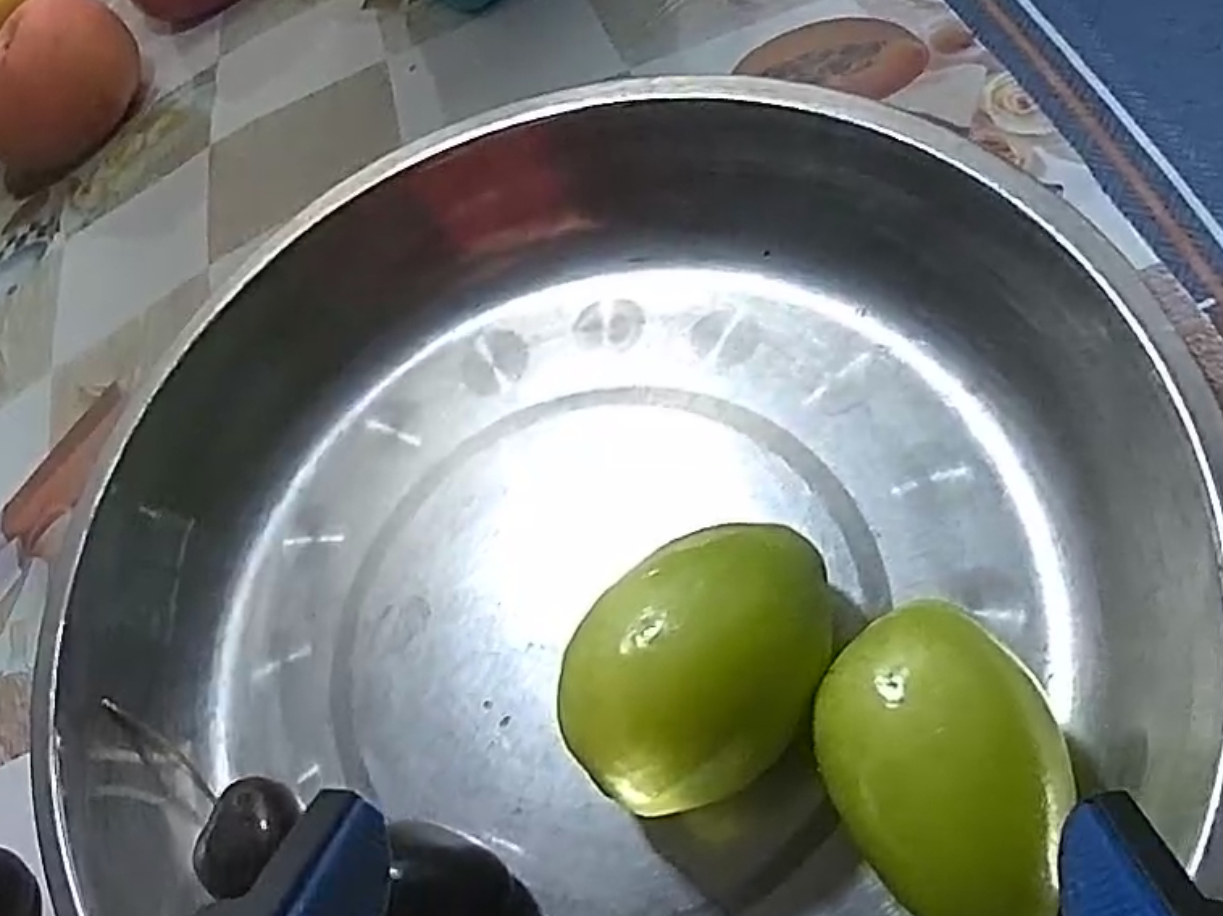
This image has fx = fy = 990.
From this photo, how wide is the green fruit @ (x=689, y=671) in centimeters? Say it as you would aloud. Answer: Five centimetres
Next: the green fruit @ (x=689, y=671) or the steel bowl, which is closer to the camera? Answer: The green fruit
